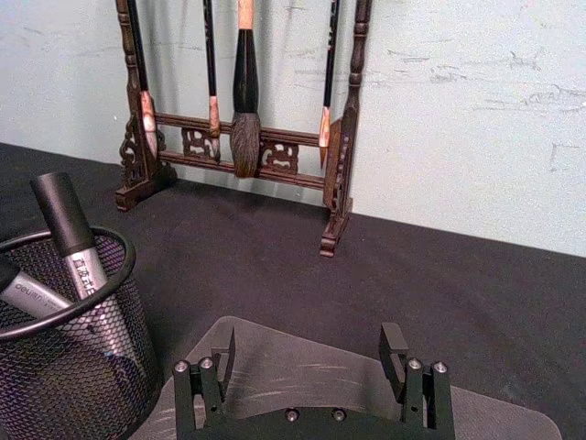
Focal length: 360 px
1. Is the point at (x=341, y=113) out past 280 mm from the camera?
yes
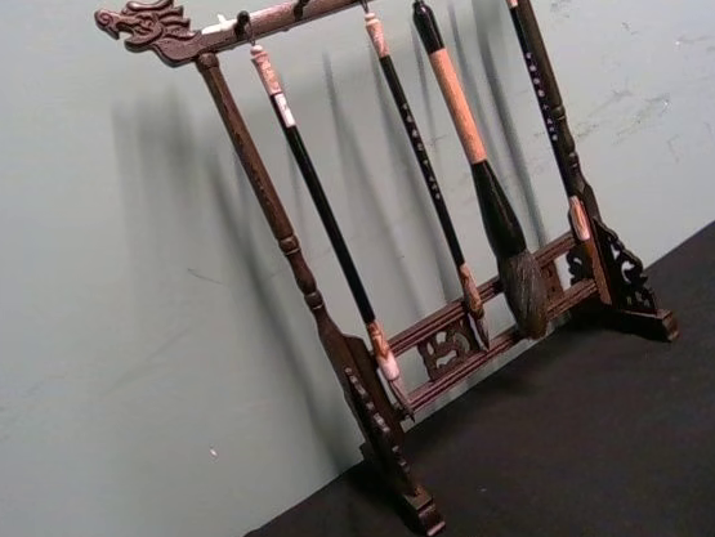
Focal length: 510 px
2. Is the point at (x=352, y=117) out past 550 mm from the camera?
no
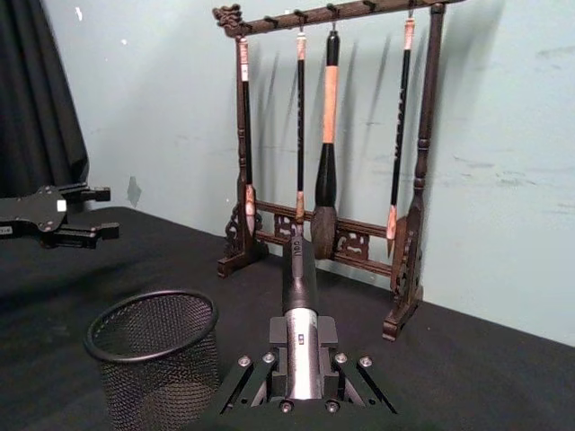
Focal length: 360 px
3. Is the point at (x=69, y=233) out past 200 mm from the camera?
yes
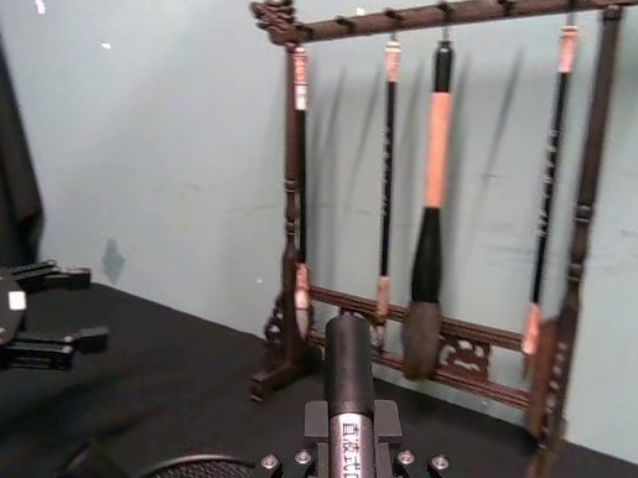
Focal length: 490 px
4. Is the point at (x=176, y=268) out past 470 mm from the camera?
yes
